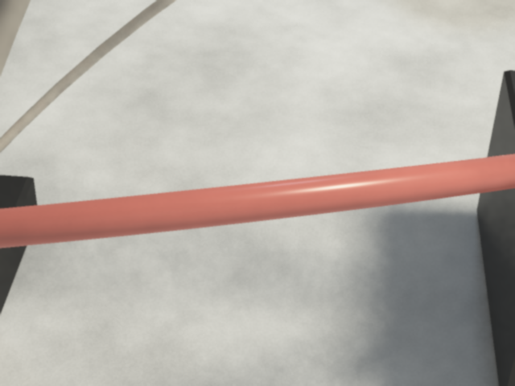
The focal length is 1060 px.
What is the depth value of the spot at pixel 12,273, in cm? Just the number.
44.3
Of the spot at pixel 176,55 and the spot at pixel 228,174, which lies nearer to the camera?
spot at pixel 228,174
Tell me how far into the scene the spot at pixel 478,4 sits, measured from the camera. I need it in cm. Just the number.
65.0
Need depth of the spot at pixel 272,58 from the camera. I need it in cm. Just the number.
59.5
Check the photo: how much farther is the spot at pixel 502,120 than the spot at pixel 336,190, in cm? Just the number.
14.6
